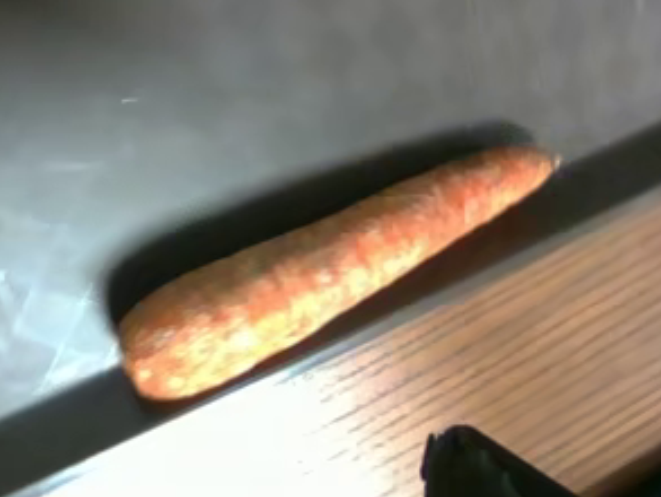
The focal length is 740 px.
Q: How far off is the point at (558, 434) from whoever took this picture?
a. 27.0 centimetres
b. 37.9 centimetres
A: a. 27.0 centimetres
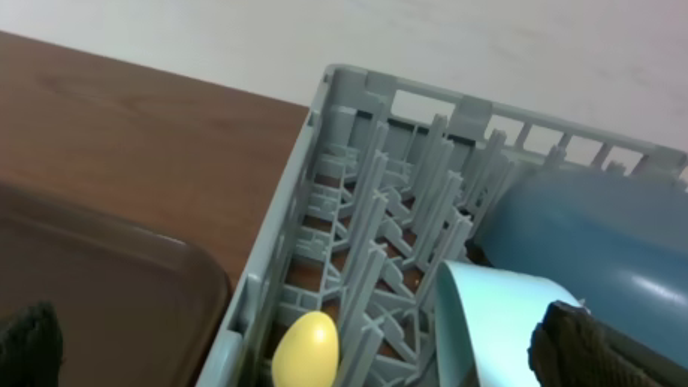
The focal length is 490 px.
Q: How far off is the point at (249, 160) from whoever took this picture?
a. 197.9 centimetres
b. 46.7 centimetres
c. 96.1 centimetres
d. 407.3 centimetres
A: b. 46.7 centimetres
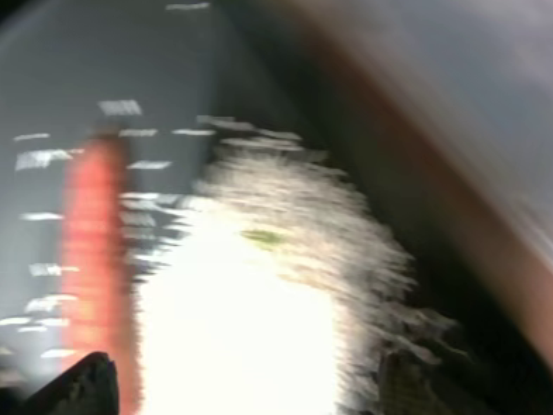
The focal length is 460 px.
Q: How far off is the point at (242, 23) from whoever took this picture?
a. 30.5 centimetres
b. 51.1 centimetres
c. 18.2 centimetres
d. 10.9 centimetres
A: c. 18.2 centimetres
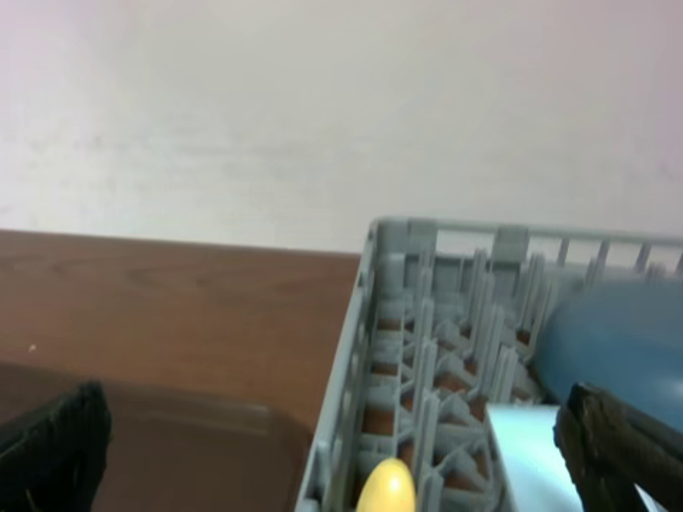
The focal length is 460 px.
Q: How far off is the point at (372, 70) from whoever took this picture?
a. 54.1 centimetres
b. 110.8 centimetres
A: a. 54.1 centimetres
